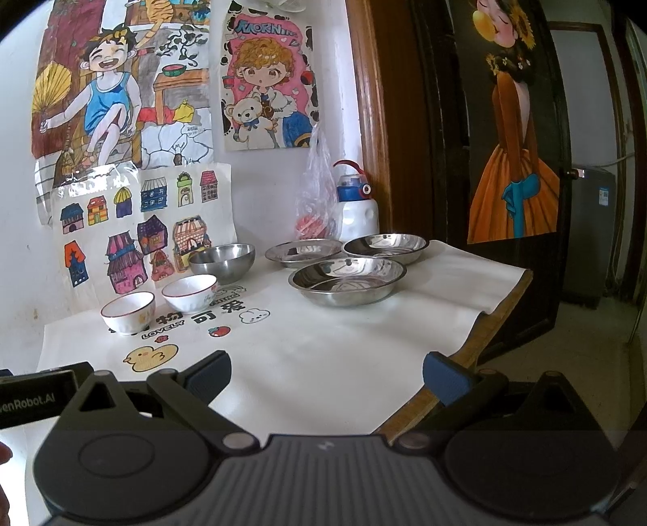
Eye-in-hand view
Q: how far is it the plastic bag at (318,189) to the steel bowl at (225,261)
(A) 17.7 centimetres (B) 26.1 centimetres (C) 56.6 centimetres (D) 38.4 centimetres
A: B
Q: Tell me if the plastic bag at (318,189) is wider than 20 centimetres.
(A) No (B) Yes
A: A
